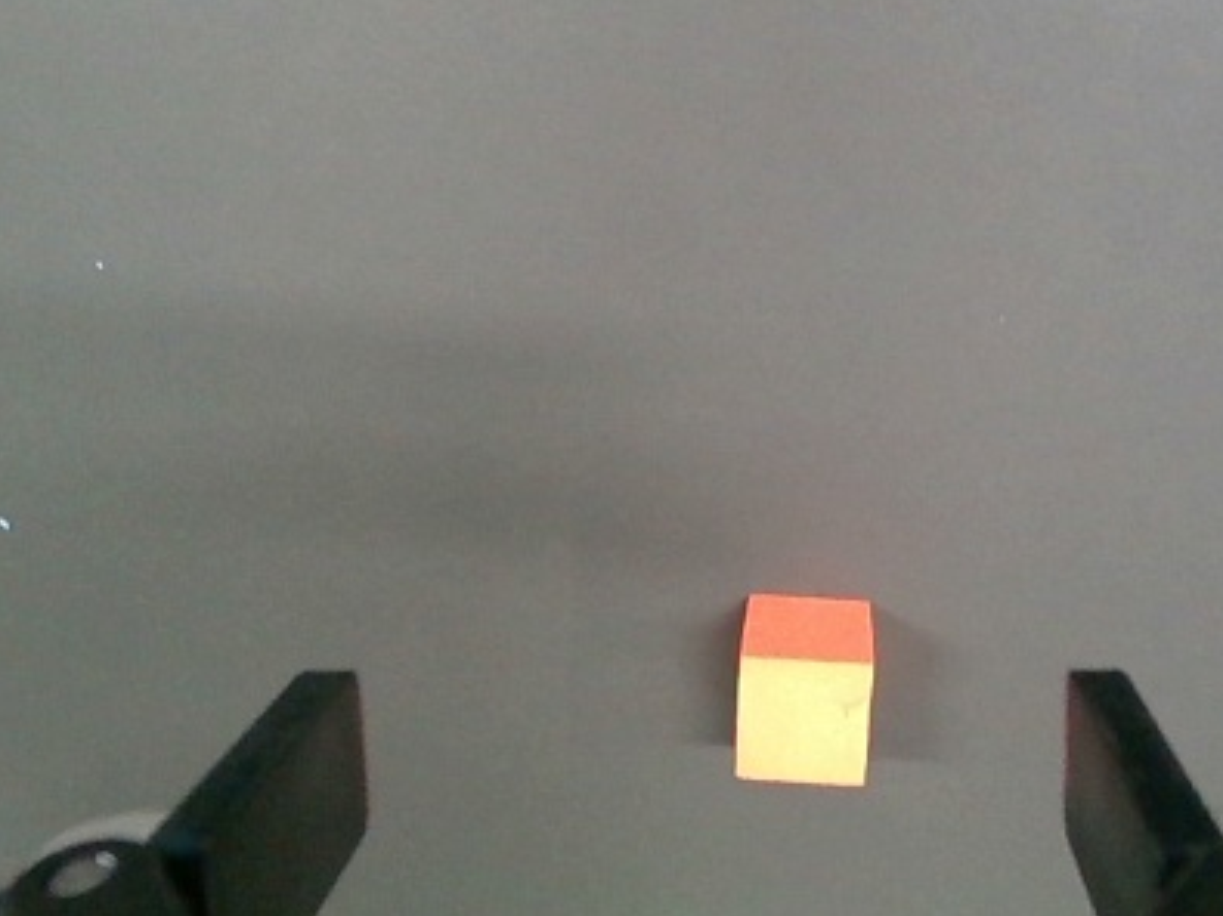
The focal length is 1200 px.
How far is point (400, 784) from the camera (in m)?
0.627
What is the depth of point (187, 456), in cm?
59.3
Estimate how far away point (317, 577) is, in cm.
60.3
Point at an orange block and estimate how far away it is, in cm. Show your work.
Pixel: (806, 648)
Edge pixels: (800, 780), (809, 598)
Span in pixels = √((809 - 800)² + (780 - 598)²) = 182 px
Actual span ≈ 8.2 cm
Depth = focal length × actual span / span in pixels = 1200 × 8.2 / 182 = 54.1 cm
